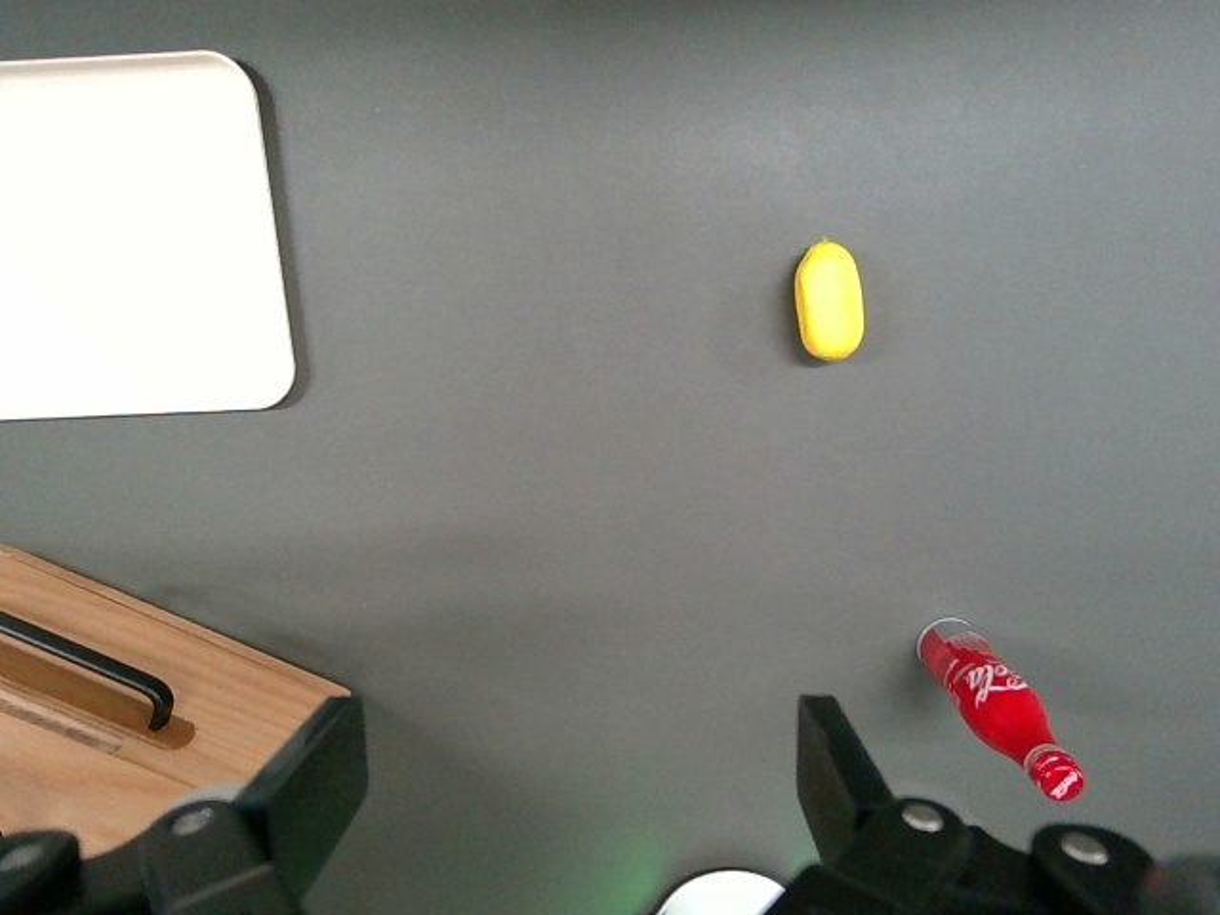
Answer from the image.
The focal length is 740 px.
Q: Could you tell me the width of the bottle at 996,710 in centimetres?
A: 5.0 centimeters wide.
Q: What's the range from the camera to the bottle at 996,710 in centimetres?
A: The bottle at 996,710 sits about 51.1 centimeters away.
